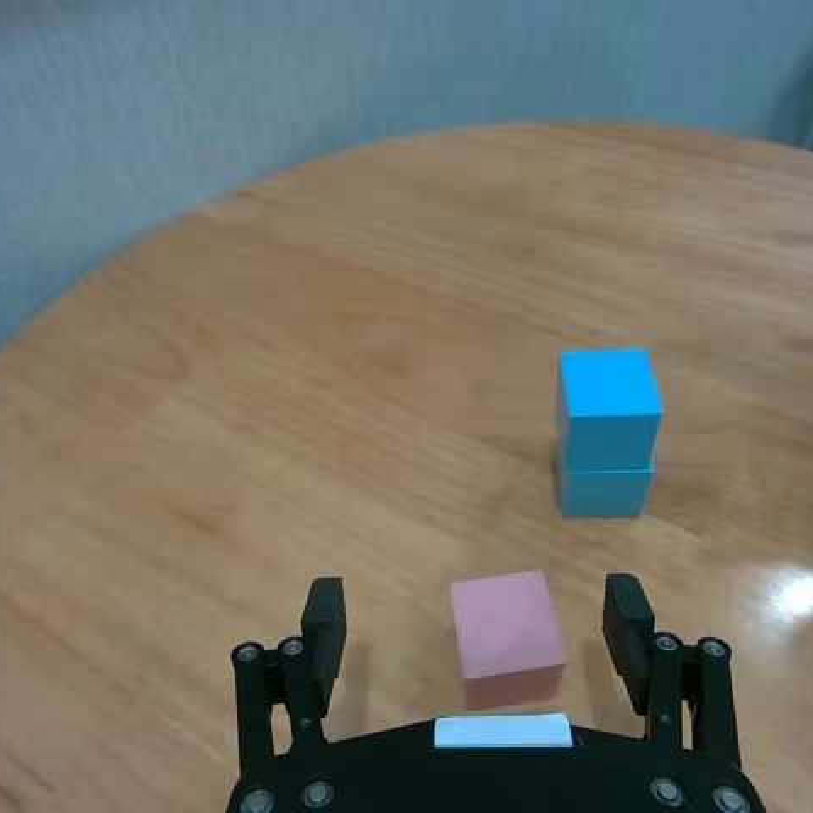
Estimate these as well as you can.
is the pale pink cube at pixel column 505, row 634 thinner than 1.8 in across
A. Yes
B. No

A

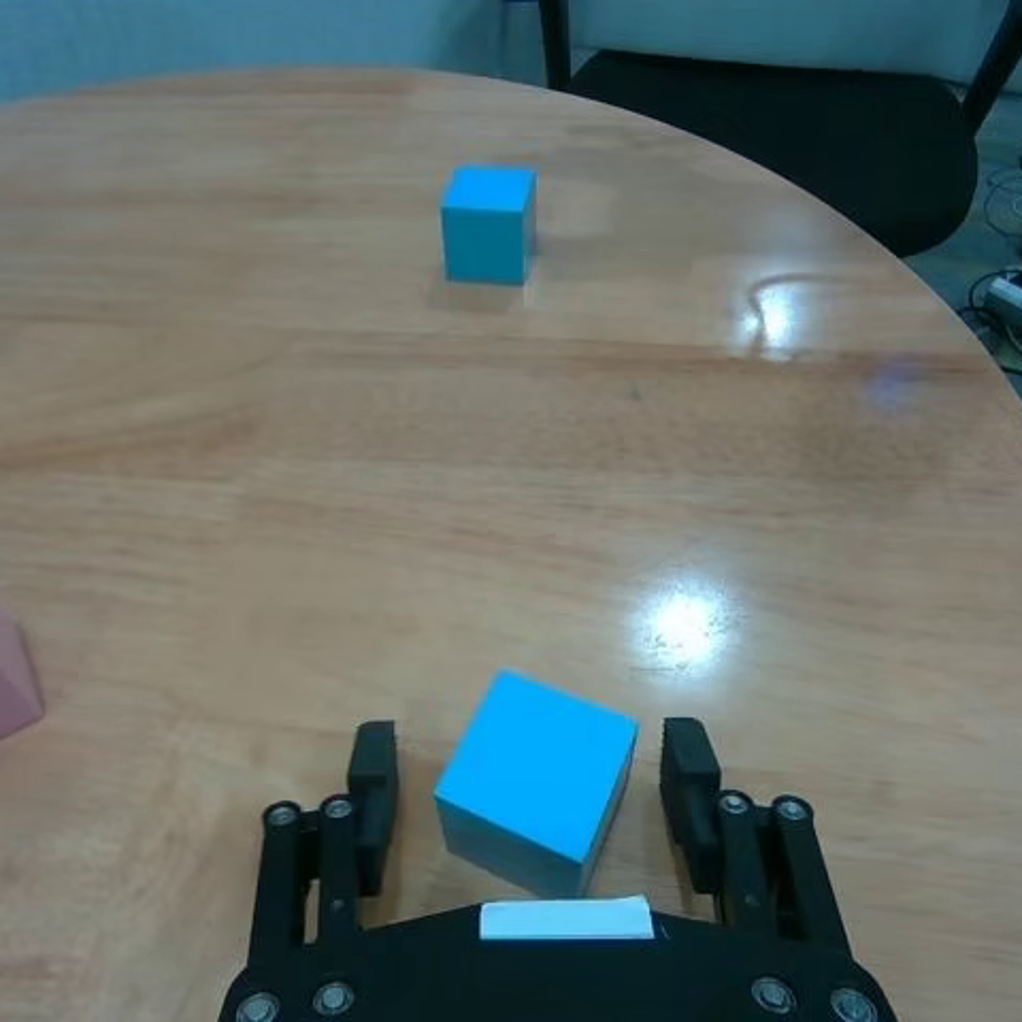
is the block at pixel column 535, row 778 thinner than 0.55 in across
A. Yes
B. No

B

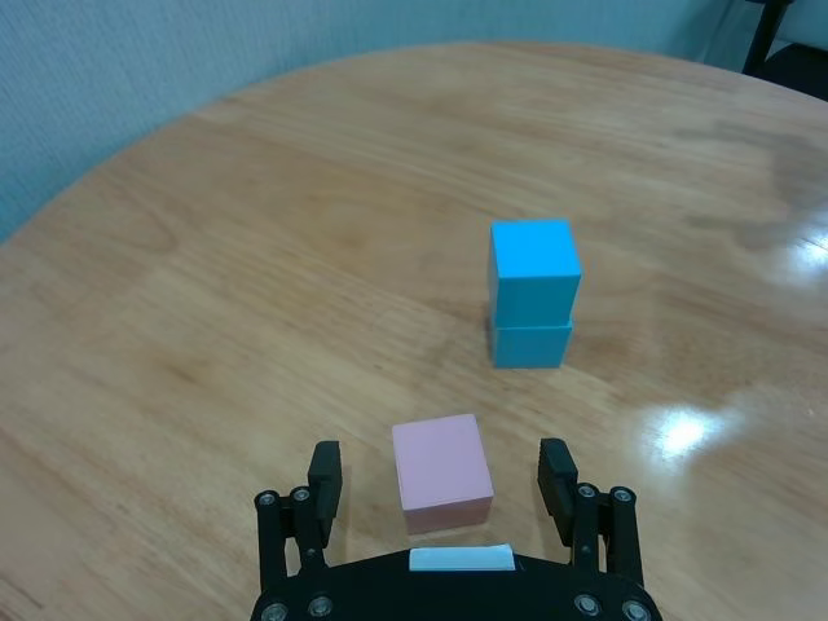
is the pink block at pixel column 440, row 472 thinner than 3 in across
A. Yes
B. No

A

